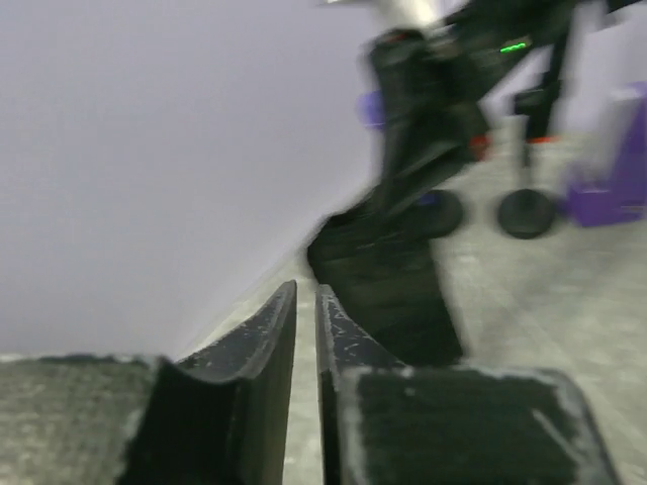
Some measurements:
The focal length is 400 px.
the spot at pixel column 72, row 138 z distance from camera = 19 inches
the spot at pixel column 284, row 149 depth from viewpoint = 29 inches
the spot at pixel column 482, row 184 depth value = 29 inches
